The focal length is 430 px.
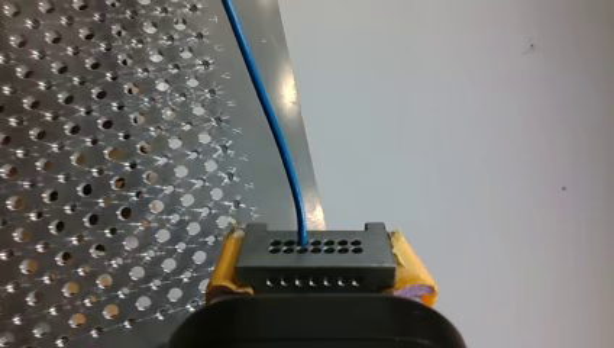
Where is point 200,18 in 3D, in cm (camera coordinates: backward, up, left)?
(-30.8, 11.8, 7.6)

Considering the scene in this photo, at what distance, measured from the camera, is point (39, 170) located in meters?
0.276

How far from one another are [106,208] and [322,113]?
232 millimetres

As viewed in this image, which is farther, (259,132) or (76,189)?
(259,132)

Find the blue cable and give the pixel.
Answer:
(271,118)

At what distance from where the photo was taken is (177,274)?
11.54 inches

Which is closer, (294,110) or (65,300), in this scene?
(65,300)

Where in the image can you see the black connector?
(316, 257)

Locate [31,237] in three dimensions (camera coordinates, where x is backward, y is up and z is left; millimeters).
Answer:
(-272, -32, 173)

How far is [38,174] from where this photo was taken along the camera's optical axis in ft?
0.903

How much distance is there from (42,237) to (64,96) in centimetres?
9.1

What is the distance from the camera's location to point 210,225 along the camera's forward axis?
301 millimetres

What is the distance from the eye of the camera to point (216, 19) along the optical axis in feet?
1.019

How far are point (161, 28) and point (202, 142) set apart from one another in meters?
0.083

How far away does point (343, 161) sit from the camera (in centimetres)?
43.0

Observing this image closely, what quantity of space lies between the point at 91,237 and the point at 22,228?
40 mm

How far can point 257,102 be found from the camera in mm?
315

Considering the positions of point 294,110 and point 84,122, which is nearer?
point 84,122

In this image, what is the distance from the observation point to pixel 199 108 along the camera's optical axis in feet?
1.006
